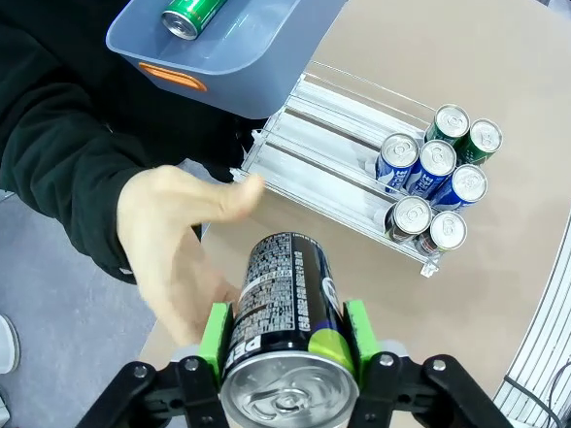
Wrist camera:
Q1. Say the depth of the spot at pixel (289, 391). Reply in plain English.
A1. The spot at pixel (289, 391) sits about 110 millimeters away.

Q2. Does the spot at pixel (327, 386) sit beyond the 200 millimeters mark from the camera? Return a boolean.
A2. false

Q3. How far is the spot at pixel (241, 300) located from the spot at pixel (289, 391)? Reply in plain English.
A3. About 49 millimeters, straight-line.

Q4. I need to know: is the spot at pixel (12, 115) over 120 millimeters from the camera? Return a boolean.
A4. true

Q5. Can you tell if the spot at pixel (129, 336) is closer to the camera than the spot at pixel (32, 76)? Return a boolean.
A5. false

